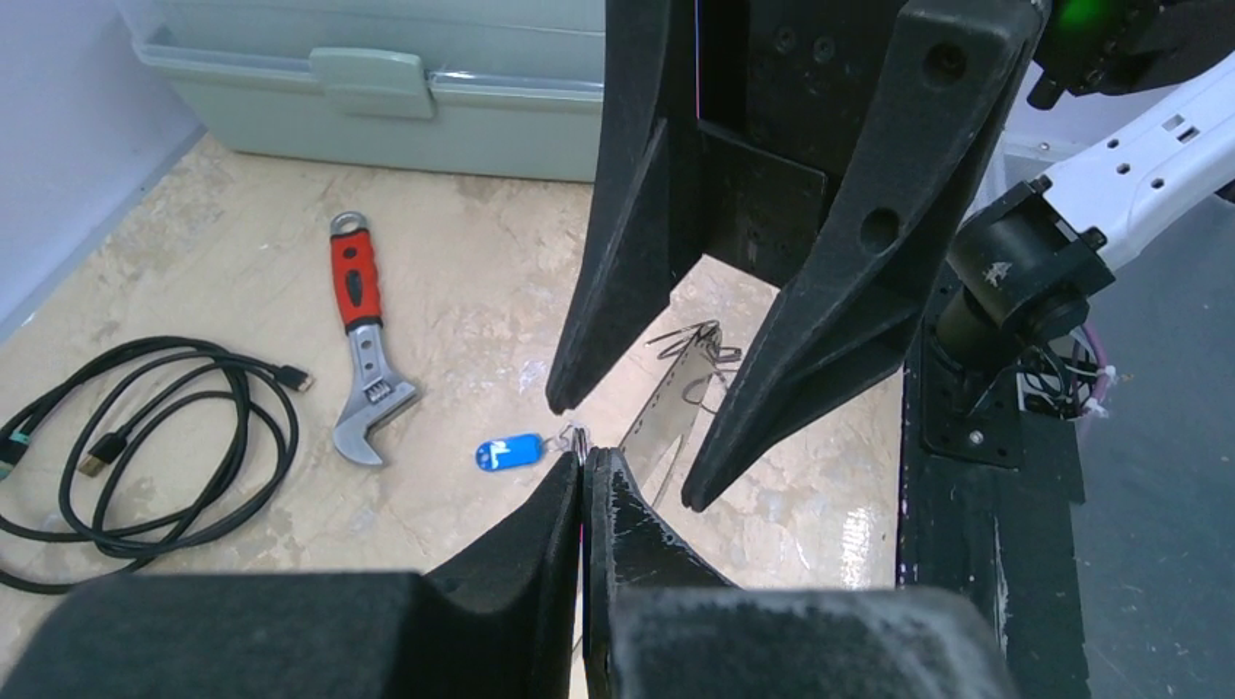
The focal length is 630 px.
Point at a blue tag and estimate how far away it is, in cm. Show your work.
Location: (507, 452)
Opposite edges: (477, 458), (541, 446)
Apparent size = √((541 − 477)² + (458 − 446)²) = 65 px
Physical size ≈ 4.7 cm
Distance from the camera = focal length × physical size / apparent size = 630 × 4.7 / 65 = 45.6 cm
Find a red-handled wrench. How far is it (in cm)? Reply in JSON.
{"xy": [383, 396], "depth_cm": 46.5}
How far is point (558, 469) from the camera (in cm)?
12.9
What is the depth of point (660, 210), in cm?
17.0
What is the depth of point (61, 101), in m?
0.533
